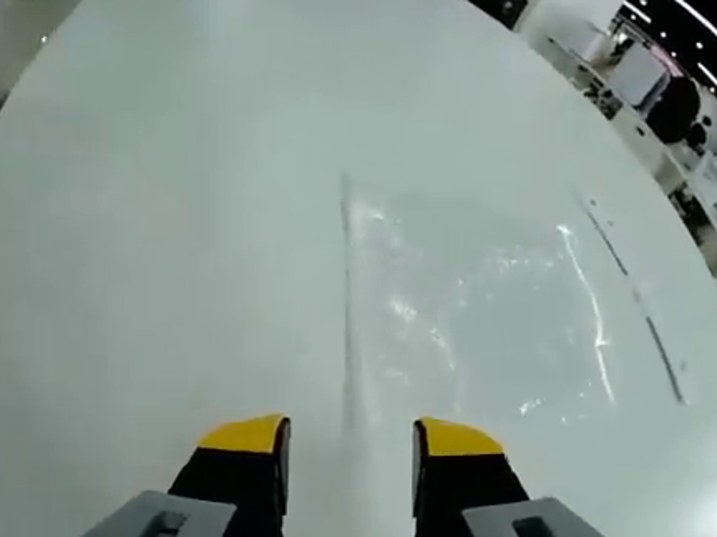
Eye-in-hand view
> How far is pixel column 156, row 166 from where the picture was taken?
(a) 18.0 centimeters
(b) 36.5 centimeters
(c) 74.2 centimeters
a
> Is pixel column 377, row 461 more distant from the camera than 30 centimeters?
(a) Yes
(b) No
b
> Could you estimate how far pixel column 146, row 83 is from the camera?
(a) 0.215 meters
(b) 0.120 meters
a
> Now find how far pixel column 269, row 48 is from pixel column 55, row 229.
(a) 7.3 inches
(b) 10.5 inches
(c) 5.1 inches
b
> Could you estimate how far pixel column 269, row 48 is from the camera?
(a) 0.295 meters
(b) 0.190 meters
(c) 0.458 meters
a
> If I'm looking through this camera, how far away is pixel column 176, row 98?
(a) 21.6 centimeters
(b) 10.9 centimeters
a
